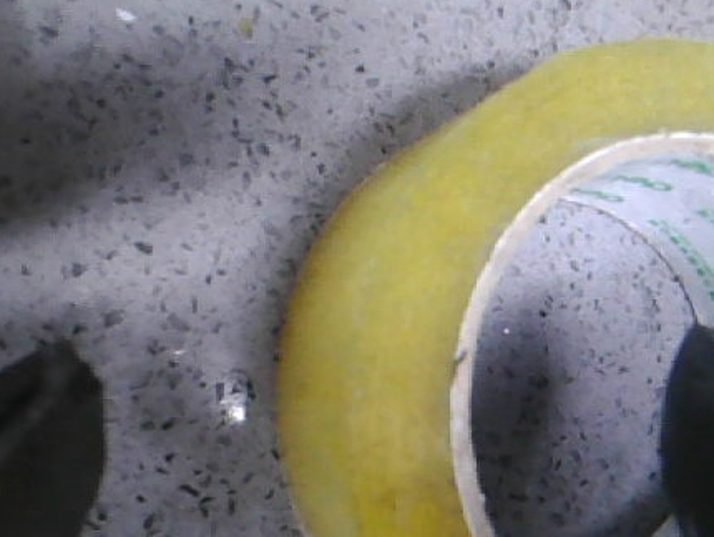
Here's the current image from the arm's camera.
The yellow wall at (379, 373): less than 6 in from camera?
Yes
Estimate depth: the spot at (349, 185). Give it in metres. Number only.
0.152
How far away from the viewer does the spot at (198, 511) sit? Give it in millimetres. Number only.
142
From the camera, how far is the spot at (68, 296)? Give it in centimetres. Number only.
13.9
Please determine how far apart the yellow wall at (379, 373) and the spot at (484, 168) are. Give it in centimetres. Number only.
3.1
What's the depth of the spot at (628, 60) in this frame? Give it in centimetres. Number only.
11.5
